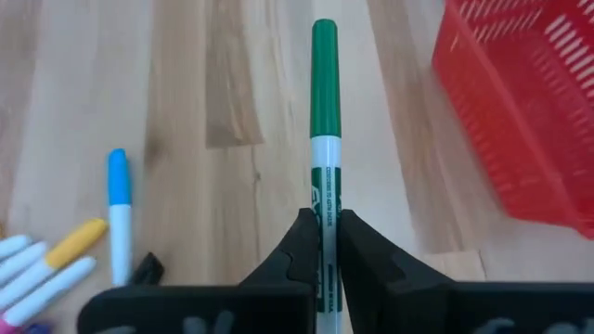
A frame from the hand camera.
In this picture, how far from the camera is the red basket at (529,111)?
212 mm

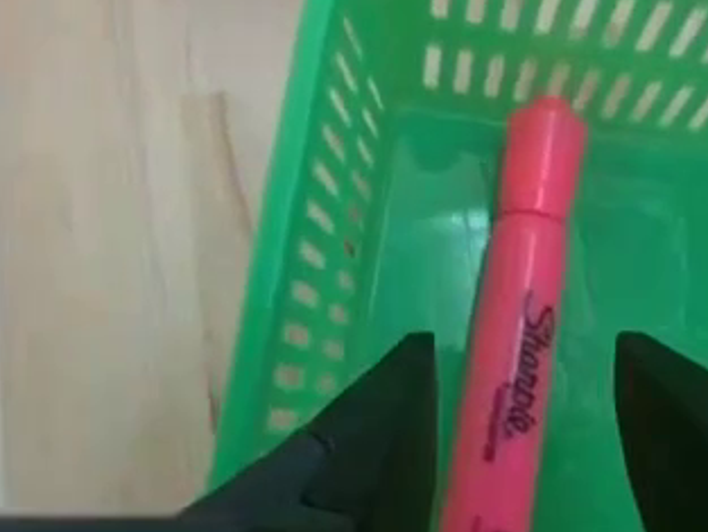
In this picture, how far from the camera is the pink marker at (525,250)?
149 mm

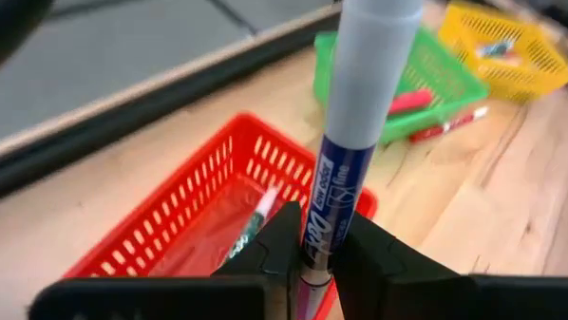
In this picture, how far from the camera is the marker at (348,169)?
61 mm

